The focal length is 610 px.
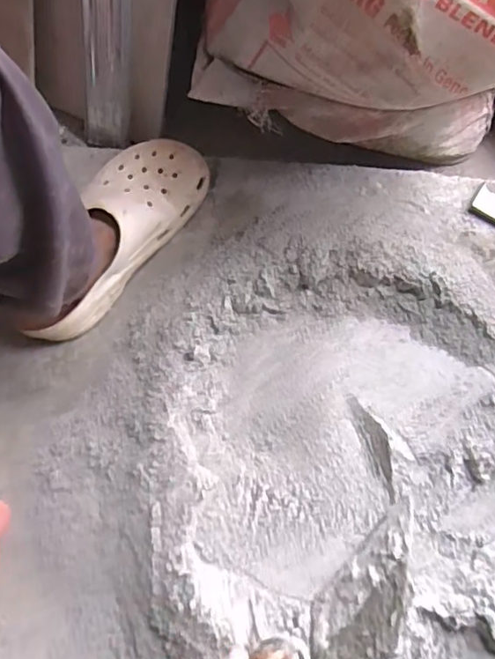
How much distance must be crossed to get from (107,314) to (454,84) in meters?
0.42

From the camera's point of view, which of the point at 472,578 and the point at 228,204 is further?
the point at 228,204

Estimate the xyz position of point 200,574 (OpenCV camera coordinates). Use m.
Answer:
(-0.039, 0.203, 0.599)

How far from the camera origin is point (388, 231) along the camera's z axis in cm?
67.4

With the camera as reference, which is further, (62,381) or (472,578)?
(62,381)

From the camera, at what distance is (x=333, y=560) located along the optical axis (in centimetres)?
61.3

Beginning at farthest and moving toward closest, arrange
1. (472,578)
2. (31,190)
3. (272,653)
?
(472,578)
(272,653)
(31,190)

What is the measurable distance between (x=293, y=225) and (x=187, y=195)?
0.408ft

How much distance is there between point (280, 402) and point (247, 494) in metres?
0.09

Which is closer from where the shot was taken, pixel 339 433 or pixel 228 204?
pixel 339 433

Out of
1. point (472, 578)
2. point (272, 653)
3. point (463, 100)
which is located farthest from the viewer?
point (463, 100)

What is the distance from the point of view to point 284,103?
614 millimetres

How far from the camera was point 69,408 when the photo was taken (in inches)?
26.44

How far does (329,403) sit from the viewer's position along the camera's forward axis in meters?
0.64

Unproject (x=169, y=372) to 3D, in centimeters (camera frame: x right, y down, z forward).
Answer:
(-7.5, 3.5, 62.7)

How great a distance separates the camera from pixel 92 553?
2.069 feet

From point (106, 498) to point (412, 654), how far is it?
0.30 m

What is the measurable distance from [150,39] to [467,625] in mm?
633

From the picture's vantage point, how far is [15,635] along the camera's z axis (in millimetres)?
640

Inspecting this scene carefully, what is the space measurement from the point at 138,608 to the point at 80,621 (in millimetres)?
63

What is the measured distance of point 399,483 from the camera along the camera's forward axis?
616 millimetres

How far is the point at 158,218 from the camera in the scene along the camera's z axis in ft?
2.13

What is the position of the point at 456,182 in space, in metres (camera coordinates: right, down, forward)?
(0.249, -0.175, 0.697)
